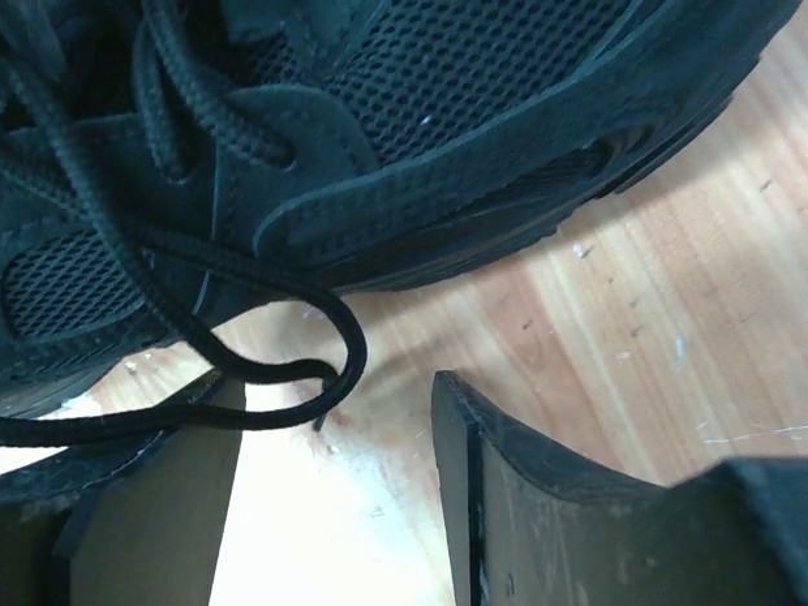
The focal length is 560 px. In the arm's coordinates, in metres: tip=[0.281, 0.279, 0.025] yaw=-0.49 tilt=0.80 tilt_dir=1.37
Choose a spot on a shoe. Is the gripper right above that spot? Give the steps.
Shoe: at (108, 179)
Spot straight below the gripper: (335, 377)
Error right in the picture: about -0.007 m
Error up in the picture: about 0.044 m
Picture right, in the arm's axes = (cos(yaw), sin(yaw)) = (cos(-0.49), sin(-0.49)) = (0.882, -0.471)
Picture up, in the arm's axes = (-sin(yaw), cos(yaw)) = (0.471, 0.882)
Move = error right * picture right + error up * picture up = -0.007 * (0.882, -0.471) + 0.044 * (0.471, 0.882) = (0.015, 0.042) m
Goal = tip + move = (0.281, 0.279) + (0.015, 0.042) = (0.296, 0.321) m
Distance to move = sqrt(0.015^2 + 0.042^2) = 0.045 m
Lined up (within 0.02 m)? 0.045 >= 0.02, so no
